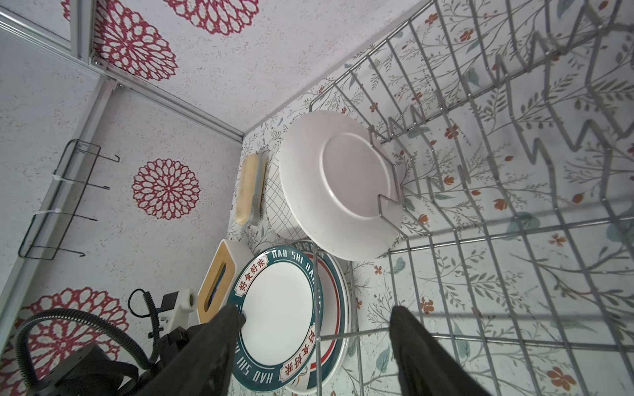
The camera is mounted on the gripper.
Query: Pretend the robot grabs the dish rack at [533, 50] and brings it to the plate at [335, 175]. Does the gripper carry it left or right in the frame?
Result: Left
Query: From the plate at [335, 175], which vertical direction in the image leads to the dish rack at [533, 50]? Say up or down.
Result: Up
